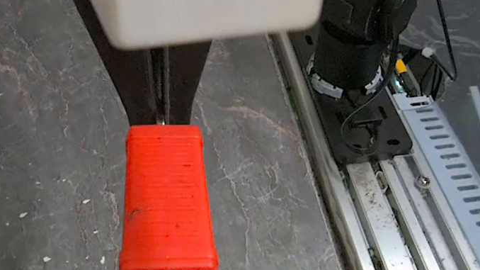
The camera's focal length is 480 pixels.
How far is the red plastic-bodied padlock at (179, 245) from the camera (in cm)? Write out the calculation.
Physical span ~ 2.0 cm
Edge pixels: (122, 245), (214, 245)
Apparent span = 214 - 122 = 92 px
Distance = focal length * physical span / apparent span = 480 * 2.0 / 92 = 10.4 cm
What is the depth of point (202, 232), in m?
0.10
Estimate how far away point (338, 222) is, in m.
0.40
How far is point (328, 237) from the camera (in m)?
0.39
